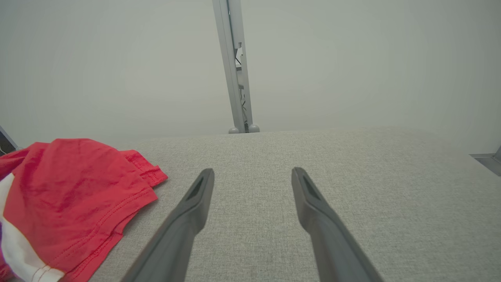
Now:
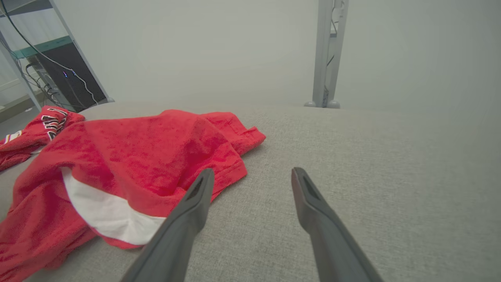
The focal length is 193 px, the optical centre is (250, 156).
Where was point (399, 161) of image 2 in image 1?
[277, 171]
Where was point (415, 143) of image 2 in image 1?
[293, 153]
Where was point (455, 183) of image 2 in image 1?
[317, 180]
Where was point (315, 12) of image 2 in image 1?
[219, 51]
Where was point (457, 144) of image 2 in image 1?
[325, 149]
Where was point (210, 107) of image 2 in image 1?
[121, 146]
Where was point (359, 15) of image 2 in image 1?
[256, 52]
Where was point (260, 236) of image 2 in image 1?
hidden
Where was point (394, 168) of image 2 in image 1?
[272, 177]
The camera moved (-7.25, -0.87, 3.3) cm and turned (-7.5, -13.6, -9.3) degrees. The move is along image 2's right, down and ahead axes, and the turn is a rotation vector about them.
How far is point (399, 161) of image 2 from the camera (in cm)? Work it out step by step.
Match in image 1: (277, 171)
Lens distortion: small
With the camera's turn undone = (277, 171) rotated by (7.5, 13.6, 9.3) degrees = (325, 154)
Disparity in x = 325 − 399 = -74 px
Pixels from centre = 325 − 250 = 75 px
Depth = (focal length × move right − pixels from centre × move ahead) / disparity = (193 × (-7.25) − 75 × 3.3) / (-74) = (-1399.25 − 247.5) / (-74) = -1646.75 / (-74) = 22.3 cm
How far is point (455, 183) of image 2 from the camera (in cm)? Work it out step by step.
Match in image 1: (317, 180)
Lens distortion: too large to triangulate
Depth ≈ 18.7 cm
